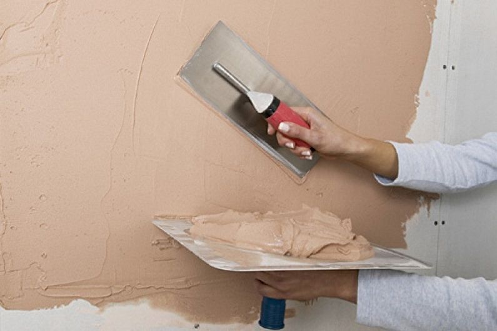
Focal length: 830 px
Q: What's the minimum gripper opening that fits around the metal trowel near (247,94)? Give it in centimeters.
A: Approx. 11 cm.
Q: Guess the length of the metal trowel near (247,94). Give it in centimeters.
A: Approx. 28 cm.
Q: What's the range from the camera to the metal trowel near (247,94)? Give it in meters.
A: Approx. 1.35 m.
